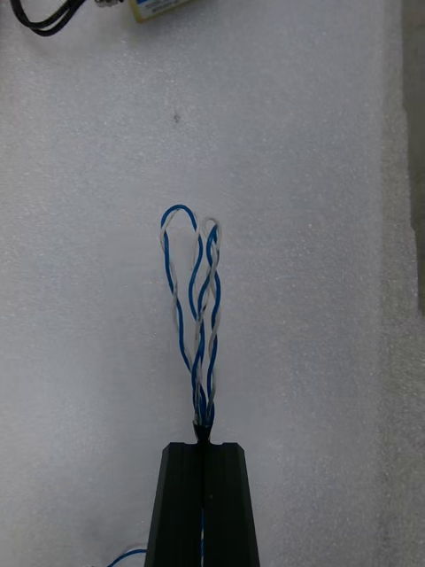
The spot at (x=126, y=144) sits 12.0 centimeters from the camera.
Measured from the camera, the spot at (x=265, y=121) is 11.6 centimeters away.
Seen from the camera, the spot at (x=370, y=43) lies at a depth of 11.0 centimeters.
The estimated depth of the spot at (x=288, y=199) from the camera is 11.8 centimeters.
